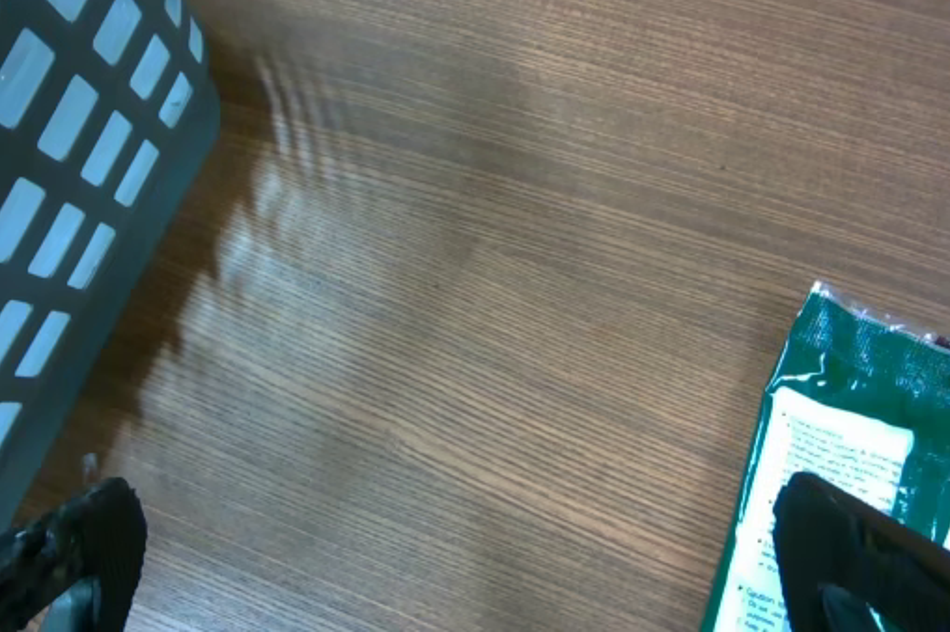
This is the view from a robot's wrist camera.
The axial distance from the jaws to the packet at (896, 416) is 0.120 m.
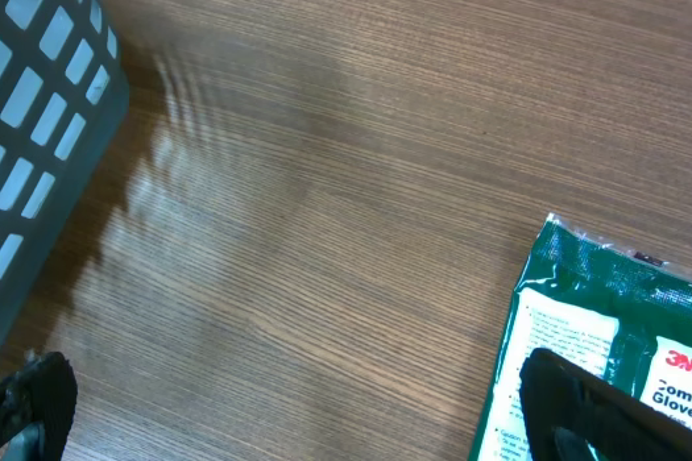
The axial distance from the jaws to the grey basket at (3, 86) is 0.118 m.
